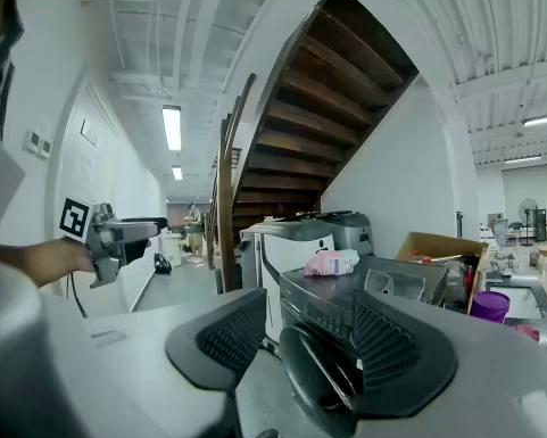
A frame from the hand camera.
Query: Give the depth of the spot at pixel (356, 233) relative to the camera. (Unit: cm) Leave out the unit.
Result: 146
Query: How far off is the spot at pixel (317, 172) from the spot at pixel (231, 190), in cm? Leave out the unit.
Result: 105
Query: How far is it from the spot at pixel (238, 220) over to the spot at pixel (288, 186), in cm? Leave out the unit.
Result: 79
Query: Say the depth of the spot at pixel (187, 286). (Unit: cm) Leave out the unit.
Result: 305
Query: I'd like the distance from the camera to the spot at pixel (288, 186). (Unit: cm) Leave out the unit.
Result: 205
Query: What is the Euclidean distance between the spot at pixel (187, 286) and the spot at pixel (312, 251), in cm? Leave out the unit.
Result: 291
